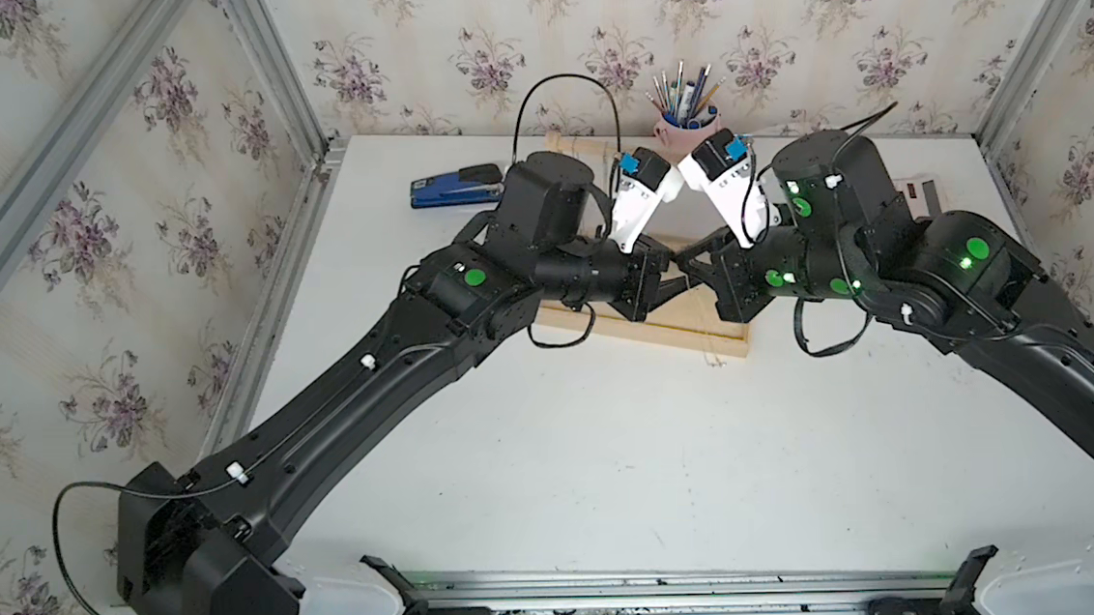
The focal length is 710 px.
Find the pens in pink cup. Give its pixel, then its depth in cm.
(685, 103), 113.7 cm
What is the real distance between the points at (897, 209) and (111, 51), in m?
0.817
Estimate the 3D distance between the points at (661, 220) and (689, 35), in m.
0.579
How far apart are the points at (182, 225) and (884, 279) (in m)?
0.876
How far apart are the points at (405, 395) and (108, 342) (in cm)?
45.7
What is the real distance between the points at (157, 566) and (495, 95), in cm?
87.9
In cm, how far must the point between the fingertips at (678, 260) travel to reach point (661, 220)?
5.1
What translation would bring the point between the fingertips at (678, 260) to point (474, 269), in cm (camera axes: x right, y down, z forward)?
-16.4, -0.2, -12.1
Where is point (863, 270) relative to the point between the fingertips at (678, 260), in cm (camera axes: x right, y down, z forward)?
11.2, -0.7, -18.6
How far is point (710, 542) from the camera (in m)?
0.820
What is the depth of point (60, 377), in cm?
72.3
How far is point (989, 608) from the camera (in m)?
0.629
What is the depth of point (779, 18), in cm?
111.0
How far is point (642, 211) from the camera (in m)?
0.629
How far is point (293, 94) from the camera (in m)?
1.144
